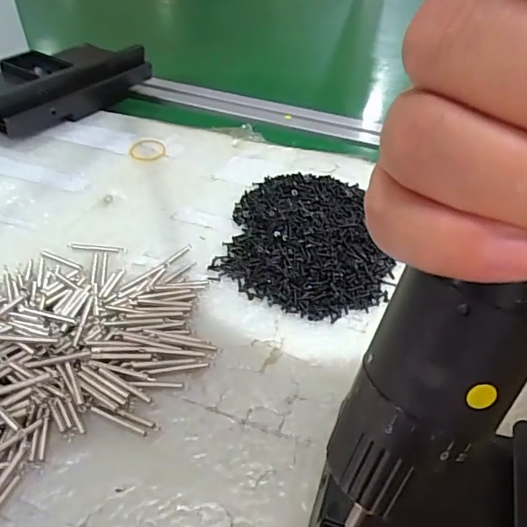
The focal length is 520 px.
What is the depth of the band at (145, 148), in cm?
42.6
